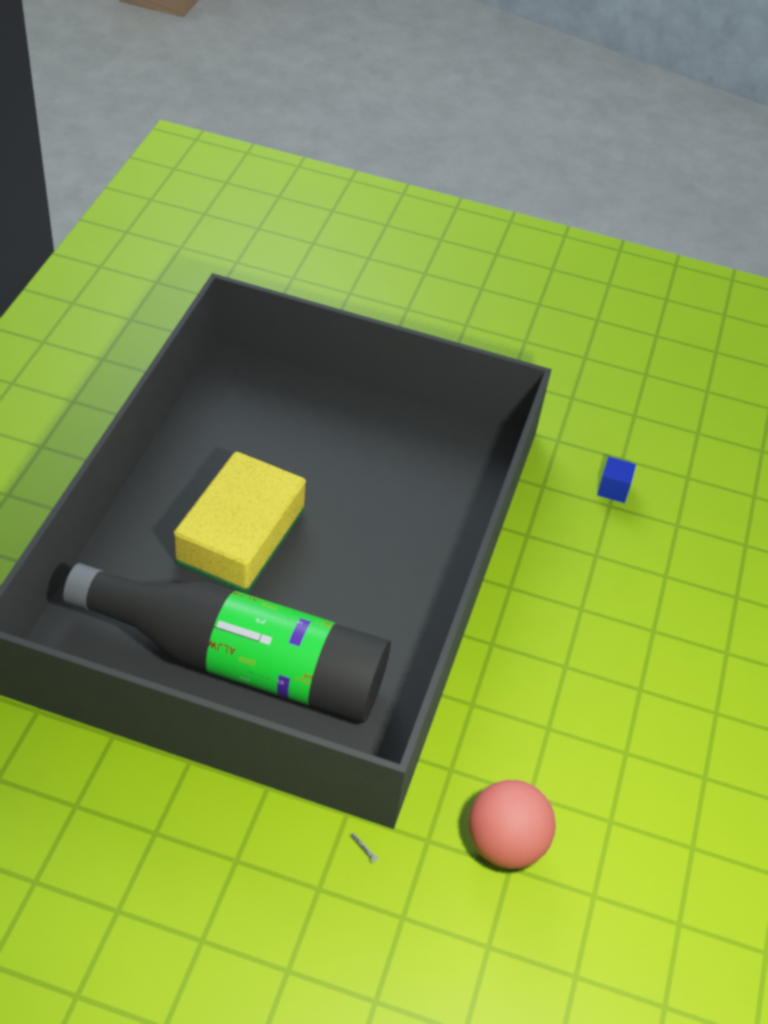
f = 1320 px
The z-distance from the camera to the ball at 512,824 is 83.2 cm.
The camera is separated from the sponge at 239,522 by 99.0 cm.
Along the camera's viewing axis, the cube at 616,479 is 107.7 cm out.
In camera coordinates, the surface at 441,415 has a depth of 113.8 cm.
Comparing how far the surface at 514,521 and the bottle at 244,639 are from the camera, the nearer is the bottle at 244,639.
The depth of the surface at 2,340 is 115.7 cm.
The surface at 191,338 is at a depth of 110.9 cm.
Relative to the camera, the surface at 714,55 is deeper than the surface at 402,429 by 204.7 cm.
